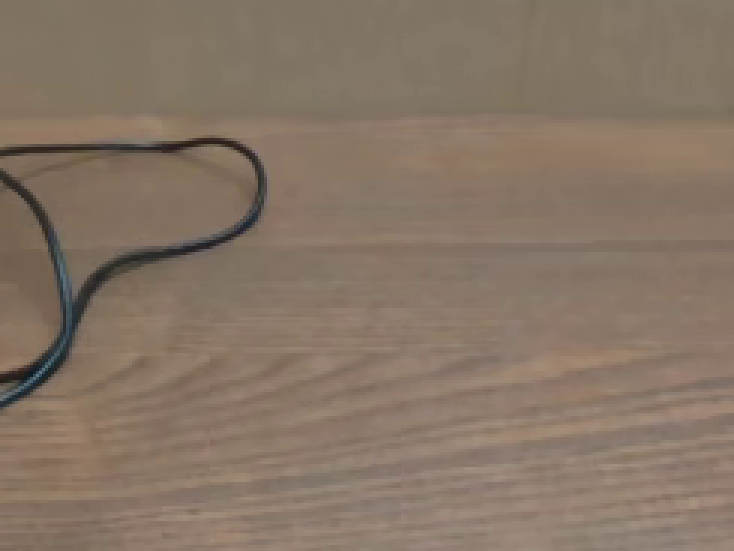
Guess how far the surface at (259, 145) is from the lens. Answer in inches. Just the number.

23

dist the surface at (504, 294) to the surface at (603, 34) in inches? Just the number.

9

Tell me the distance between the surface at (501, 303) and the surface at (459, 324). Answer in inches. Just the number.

1

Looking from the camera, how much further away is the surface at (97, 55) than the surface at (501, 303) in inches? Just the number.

6

